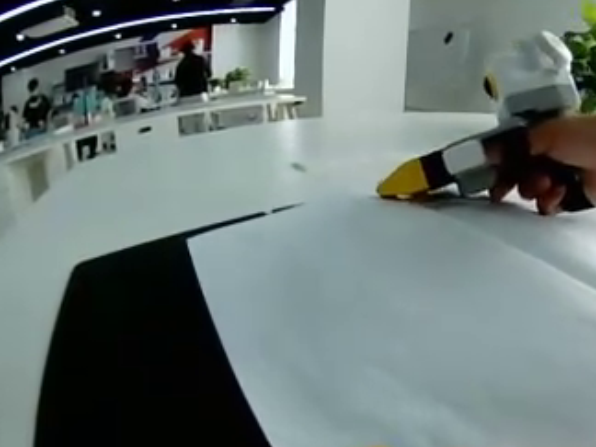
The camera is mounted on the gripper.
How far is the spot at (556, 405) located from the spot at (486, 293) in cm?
Best guess: 8.1cm.
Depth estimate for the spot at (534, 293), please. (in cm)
Estimated at 17.6cm.
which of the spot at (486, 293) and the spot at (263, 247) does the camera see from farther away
The spot at (263, 247), it's more distant.
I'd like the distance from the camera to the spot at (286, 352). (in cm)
17.3cm.
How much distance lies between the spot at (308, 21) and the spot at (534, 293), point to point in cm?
Roughly 313.0cm in a straight line.
